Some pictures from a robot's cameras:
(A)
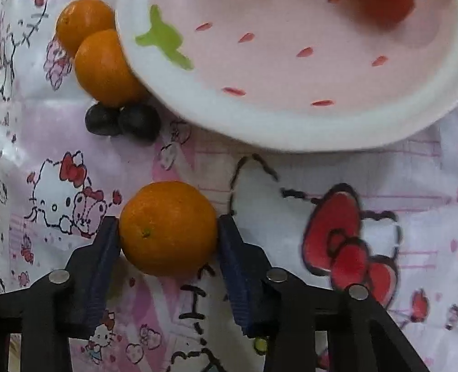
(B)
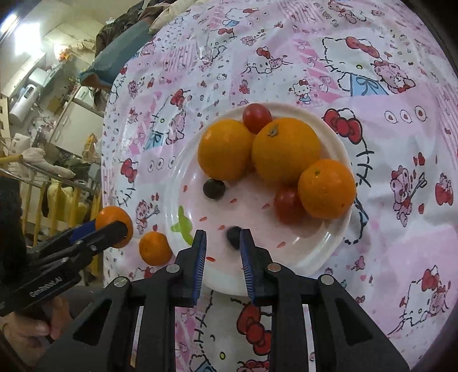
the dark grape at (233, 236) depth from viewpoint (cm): 17
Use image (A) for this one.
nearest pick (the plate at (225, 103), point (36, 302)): point (36, 302)
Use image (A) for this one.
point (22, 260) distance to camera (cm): 16
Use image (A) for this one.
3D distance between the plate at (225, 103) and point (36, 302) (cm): 10
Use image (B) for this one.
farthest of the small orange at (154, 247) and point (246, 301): small orange at (154, 247)
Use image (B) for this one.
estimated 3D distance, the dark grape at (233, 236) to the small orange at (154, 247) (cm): 10
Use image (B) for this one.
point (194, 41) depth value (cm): 33
